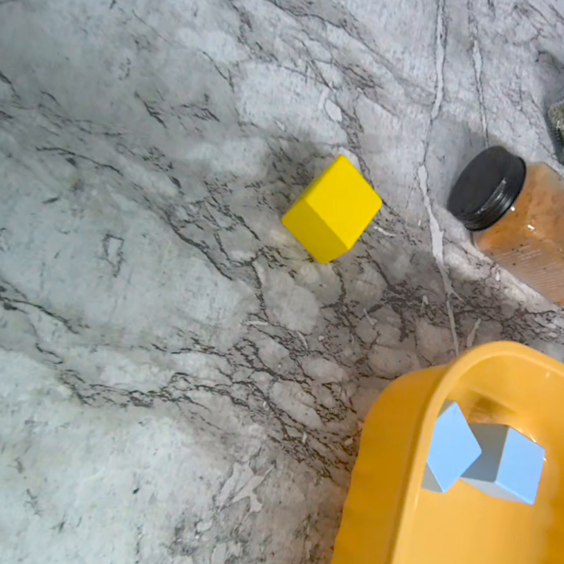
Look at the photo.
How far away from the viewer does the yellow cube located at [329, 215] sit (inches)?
Close to 7.9 in.
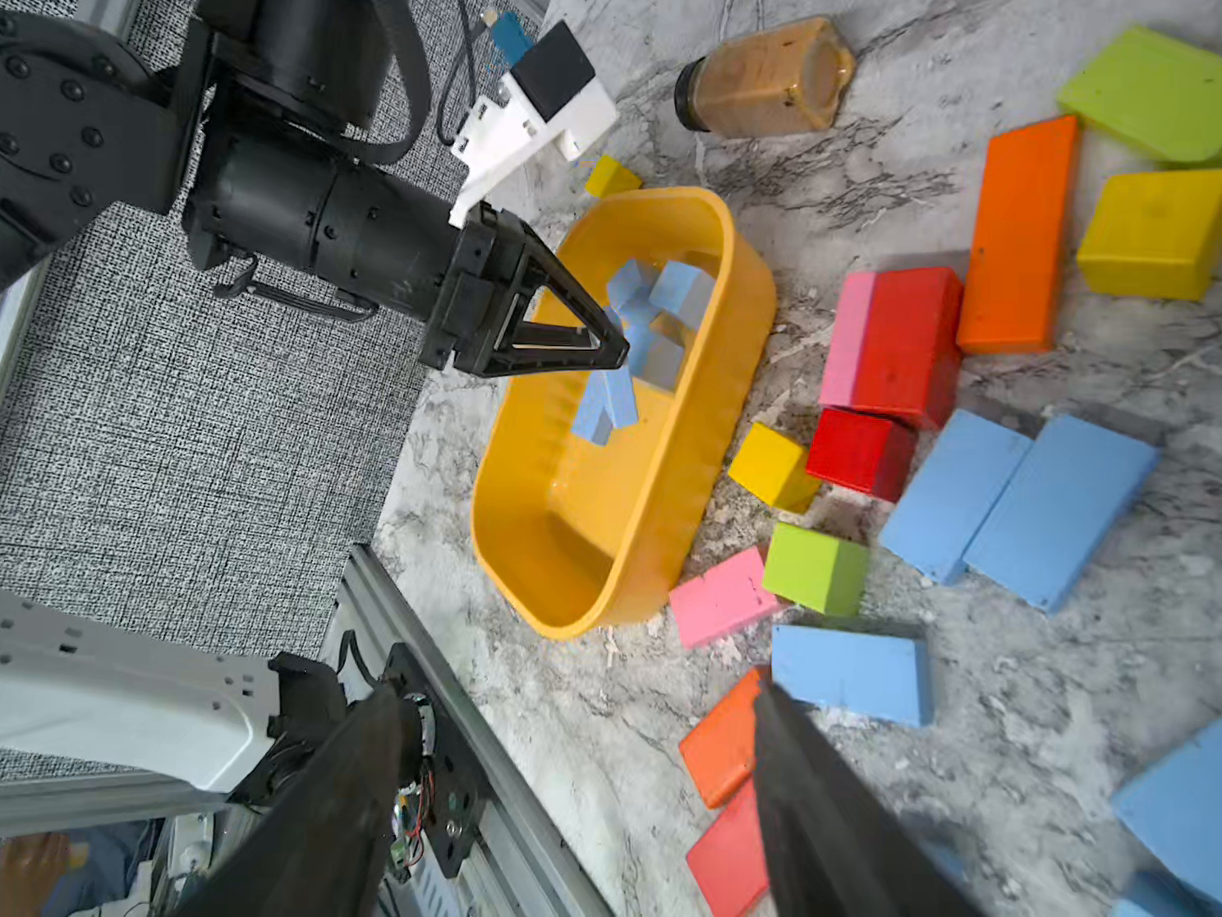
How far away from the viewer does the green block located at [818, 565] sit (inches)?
Close to 9.4 in.
